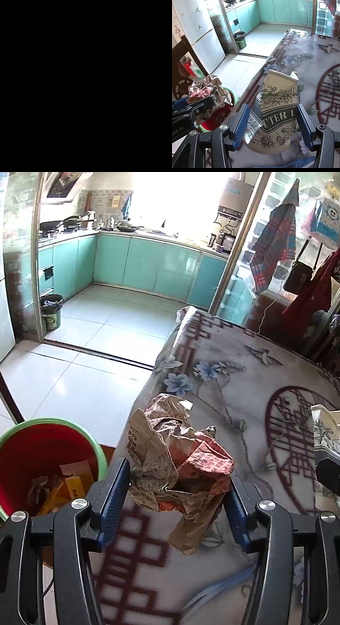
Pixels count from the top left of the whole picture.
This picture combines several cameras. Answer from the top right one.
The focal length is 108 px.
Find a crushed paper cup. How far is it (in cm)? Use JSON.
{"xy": [275, 116], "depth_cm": 10.8}
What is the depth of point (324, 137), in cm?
6.2
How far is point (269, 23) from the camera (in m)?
2.696
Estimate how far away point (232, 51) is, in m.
1.902
